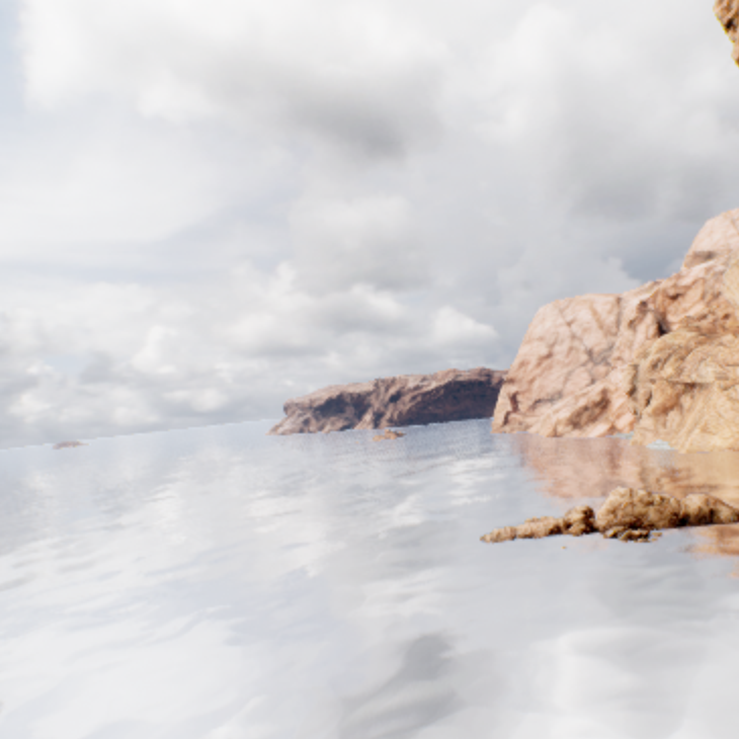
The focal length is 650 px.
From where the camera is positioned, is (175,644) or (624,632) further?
(175,644)

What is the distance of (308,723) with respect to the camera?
2183cm

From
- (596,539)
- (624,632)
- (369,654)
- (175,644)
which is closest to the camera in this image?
(624,632)

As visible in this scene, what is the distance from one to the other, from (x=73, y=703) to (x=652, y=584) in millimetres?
25391

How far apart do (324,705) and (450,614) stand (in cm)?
882

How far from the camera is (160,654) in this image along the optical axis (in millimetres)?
30487

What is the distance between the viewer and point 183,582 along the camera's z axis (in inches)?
1697

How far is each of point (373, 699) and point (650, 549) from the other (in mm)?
20519

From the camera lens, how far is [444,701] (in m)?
21.8

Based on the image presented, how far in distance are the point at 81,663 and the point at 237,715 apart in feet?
37.2

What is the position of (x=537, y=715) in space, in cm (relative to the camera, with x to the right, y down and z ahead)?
(540, 1097, 1986)

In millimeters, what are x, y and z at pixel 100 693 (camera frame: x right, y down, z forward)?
(-10391, 12874, 27194)

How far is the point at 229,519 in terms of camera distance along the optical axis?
65179 millimetres

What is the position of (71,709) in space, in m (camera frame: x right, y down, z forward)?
(-10.97, 12.89, 26.07)

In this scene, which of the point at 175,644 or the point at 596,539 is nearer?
the point at 175,644

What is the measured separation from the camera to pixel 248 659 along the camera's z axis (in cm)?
2833

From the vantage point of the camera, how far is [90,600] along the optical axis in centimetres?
4165

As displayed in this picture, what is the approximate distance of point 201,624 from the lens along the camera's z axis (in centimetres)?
3396

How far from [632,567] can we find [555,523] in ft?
32.0

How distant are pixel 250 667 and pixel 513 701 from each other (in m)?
11.6

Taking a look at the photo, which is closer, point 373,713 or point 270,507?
point 373,713

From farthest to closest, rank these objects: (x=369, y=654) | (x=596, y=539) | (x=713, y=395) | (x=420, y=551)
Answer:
(x=713, y=395)
(x=420, y=551)
(x=596, y=539)
(x=369, y=654)

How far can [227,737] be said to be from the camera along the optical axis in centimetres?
2180
